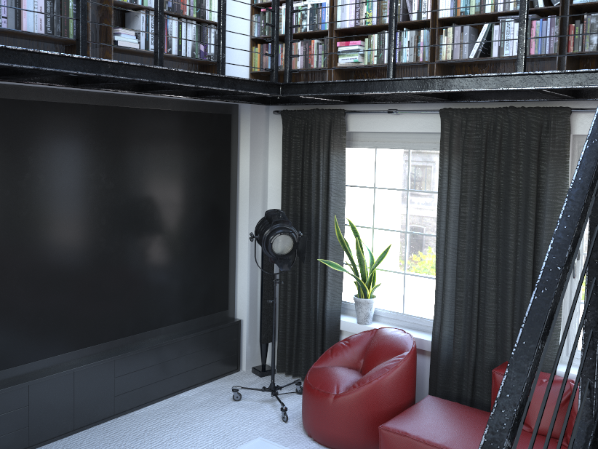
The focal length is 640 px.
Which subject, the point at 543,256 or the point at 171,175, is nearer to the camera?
the point at 543,256

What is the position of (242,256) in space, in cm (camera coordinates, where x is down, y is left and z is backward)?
(29, 51, -590)

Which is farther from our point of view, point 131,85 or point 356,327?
point 356,327

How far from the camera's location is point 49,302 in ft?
14.8

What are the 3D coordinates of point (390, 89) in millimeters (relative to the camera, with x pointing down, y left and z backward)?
(-855, -577, -4026)

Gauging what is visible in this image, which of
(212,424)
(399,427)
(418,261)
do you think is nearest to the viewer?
(399,427)

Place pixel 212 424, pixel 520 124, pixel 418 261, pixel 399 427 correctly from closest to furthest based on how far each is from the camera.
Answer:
pixel 399 427, pixel 520 124, pixel 212 424, pixel 418 261

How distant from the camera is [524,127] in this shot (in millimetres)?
4345

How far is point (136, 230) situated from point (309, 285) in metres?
1.57

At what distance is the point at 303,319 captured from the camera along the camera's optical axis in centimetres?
567

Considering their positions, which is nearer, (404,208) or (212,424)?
(212,424)

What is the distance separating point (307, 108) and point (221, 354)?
231cm

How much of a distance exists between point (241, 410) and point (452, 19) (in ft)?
11.0

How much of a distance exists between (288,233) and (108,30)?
1.86 meters

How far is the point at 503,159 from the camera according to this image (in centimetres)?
447

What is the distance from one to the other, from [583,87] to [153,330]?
364 cm

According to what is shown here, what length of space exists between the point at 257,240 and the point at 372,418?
5.18 ft

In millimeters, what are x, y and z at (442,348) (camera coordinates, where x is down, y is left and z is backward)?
(920, -1072, -4837)

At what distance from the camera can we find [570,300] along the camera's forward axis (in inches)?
176

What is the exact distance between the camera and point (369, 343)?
503 centimetres

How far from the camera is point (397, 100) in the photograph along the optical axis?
4.98m

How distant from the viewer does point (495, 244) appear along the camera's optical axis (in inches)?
179

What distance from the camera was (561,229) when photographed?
1075mm
